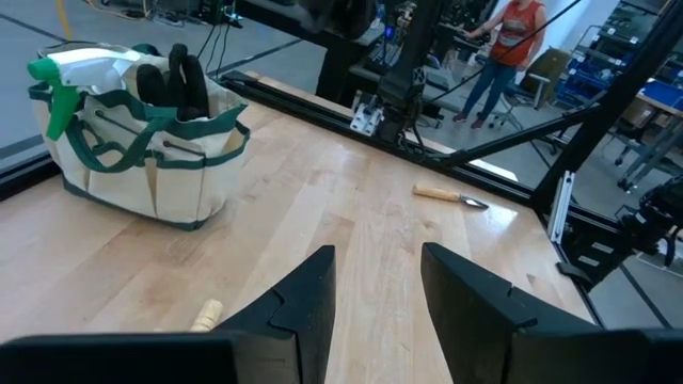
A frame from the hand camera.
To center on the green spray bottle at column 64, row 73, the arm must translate left.
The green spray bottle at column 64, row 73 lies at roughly 10.5in from the camera.
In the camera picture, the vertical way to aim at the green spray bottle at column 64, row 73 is up.
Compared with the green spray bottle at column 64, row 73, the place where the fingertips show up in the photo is lower.
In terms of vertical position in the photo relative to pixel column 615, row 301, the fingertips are further up.
